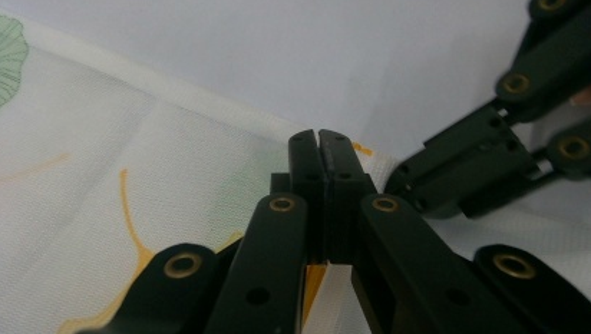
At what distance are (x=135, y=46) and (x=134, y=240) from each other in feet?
0.260

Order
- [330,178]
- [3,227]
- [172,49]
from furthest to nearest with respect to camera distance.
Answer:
[172,49] → [3,227] → [330,178]

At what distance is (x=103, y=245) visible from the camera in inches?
3.81

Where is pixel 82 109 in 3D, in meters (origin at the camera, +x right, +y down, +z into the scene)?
(-0.079, -0.021, 0.114)

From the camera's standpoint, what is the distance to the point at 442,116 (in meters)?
0.127

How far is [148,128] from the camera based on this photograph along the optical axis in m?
0.113

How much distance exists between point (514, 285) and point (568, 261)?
0.284 ft

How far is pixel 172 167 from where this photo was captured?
0.356 ft

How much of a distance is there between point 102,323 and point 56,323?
0.013 meters

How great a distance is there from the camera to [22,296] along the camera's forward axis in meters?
0.090

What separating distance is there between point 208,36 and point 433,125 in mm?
101

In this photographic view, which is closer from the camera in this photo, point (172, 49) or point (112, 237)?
point (112, 237)

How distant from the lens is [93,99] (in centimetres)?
11.6

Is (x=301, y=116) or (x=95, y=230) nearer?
(x=95, y=230)

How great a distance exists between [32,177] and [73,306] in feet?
0.150

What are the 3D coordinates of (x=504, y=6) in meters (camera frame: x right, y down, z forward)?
(0.106, -0.082, 0.157)

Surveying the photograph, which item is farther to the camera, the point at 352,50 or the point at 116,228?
the point at 352,50

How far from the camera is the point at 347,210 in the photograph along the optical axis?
0.220 ft

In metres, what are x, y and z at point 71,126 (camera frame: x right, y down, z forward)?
(-0.081, -0.014, 0.111)

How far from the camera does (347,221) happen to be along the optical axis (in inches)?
2.67

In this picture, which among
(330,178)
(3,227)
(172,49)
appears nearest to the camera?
(330,178)

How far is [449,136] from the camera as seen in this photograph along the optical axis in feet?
0.301

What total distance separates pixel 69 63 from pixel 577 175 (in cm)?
16.8
